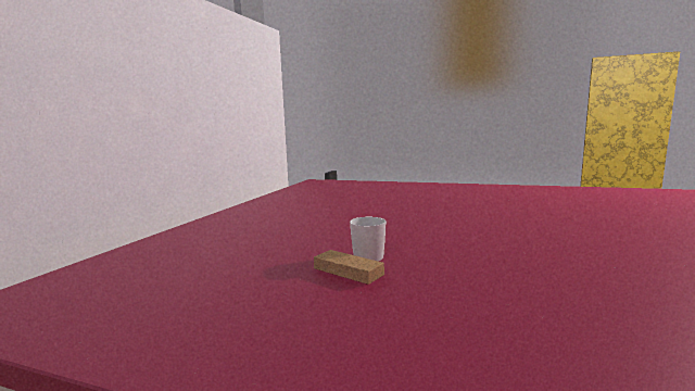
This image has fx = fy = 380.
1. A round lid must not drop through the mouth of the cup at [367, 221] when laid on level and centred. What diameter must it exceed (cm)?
5.1
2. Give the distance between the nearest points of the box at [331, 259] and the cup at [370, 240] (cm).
2.1
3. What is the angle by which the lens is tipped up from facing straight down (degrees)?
79
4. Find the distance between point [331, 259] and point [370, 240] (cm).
6.4
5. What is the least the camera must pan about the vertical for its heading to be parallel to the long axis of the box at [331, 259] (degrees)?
52
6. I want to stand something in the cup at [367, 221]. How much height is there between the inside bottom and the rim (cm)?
4.9
